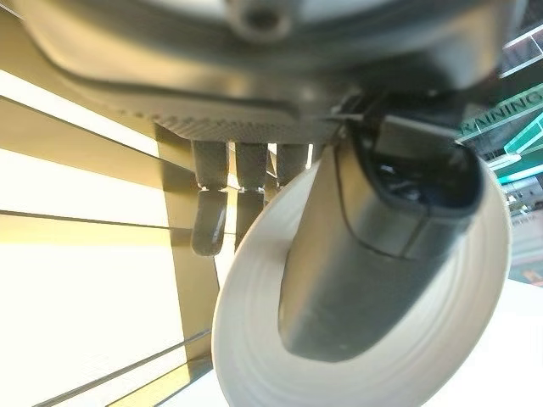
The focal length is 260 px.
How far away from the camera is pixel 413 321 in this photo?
16.9 cm

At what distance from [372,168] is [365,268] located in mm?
26

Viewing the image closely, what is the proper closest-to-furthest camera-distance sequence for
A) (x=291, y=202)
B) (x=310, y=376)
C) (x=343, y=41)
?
(x=343, y=41), (x=291, y=202), (x=310, y=376)

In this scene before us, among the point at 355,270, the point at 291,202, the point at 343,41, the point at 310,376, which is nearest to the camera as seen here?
the point at 343,41

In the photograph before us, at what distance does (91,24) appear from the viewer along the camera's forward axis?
44 mm

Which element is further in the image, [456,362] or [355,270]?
[456,362]

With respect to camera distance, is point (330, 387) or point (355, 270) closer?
point (355, 270)

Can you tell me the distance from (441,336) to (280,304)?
13.5 centimetres

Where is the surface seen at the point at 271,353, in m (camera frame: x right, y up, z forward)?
(-0.005, -0.070, 0.132)

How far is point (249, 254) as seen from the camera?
0.349 ft

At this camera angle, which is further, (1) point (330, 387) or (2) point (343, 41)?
(1) point (330, 387)

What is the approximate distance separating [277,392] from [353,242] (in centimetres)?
11.9

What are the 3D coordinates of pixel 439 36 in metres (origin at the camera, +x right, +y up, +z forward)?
(0.027, 0.030, 0.043)

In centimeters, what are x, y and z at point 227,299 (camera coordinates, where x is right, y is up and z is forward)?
(-2.2, -3.5, 10.8)

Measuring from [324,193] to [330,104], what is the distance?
0.074ft

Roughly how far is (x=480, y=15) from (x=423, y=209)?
0.034m

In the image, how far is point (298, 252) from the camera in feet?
0.286

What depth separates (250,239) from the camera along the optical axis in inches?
4.06

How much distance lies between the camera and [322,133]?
0.068 m

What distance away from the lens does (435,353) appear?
0.173 meters

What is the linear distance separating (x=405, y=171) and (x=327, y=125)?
2.1cm

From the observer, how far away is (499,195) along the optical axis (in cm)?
15.1

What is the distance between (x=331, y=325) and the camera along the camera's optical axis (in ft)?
0.279
